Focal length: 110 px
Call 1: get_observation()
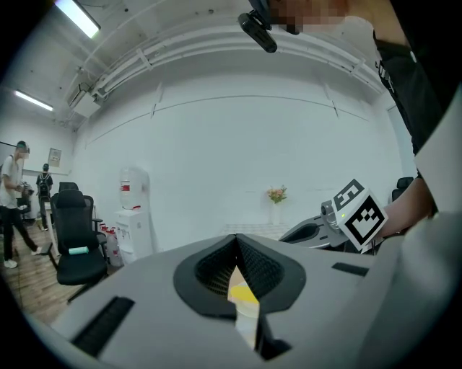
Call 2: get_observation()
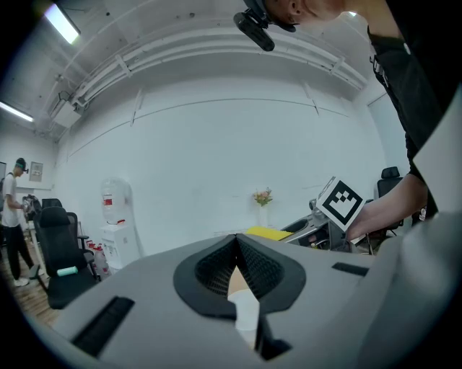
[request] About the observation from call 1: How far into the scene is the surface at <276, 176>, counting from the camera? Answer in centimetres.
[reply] roughly 99.6 cm
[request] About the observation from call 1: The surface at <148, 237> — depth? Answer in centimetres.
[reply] roughly 100.6 cm
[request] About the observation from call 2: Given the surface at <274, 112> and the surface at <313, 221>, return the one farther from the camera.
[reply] the surface at <274, 112>
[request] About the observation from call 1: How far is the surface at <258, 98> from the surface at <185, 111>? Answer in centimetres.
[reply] roughly 86.1 cm
